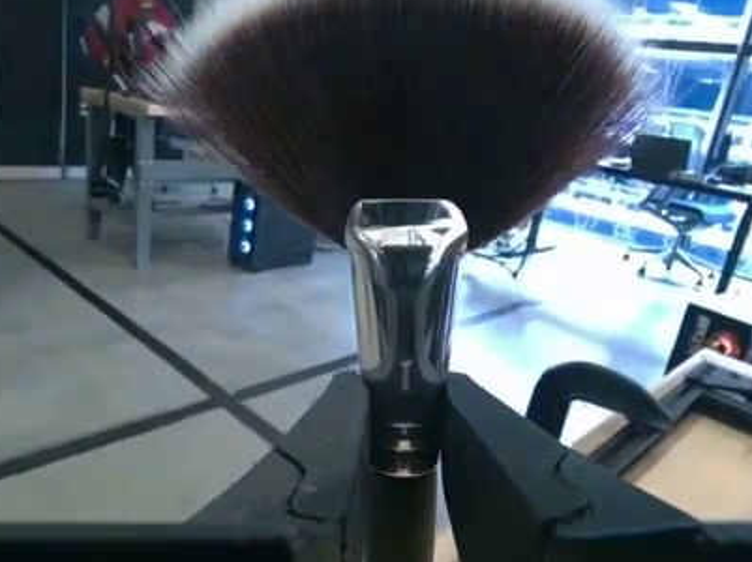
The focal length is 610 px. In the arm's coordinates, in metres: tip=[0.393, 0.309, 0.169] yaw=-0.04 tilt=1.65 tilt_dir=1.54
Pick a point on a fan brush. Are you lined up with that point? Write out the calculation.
Fan brush: at (392, 107)
Where the gripper would land if it went straight down: (407, 403)
Error right in the image ≈ -0.008 m
Error up in the image ≈ 0.000 m
Image right, in the arm's axes = (cos(yaw), sin(yaw)) = (cos(-0.04), sin(-0.04)) = (0.999, -0.040)
Image up, in the arm's axes = (-sin(yaw), cos(yaw)) = (0.040, 0.999)
Move = error right * image right + error up * image up = -0.008 * (0.999, -0.040) + 0.000 * (0.040, 0.999) = (-0.008, 0.000) m
Target = tip + move = (0.393, 0.309) + (-0.008, 0.000) = (0.385, 0.309) m
Distance to move = sqrt((-0.008)^2 + 0.000^2) = 0.008 m
Lined up (within 0.02 m)? 0.008 < 0.02, so yes
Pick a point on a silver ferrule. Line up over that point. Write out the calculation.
Silver ferrule: at (400, 446)
Where the gripper would land if it went straight down: (407, 403)
Error right in the image ≈ -0.002 m
Error up in the image ≈ -0.016 m
Image right, in the arm's axes = (cos(yaw), sin(yaw)) = (cos(-0.04), sin(-0.04)) = (0.999, -0.040)
Image up, in the arm's axes = (-sin(yaw), cos(yaw)) = (0.040, 0.999)
Move = error right * image right + error up * image up = -0.002 * (0.999, -0.040) + (-0.016) * (0.040, 0.999) = (-0.003, -0.016) m
Target = tip + move = (0.393, 0.309) + (-0.003, -0.016) = (0.390, 0.293) m
Distance to move = sqrt((-0.003)^2 + (-0.016)^2) = 0.016 m
Already lined up (within 0.02 m)? 0.016 < 0.02, so yes
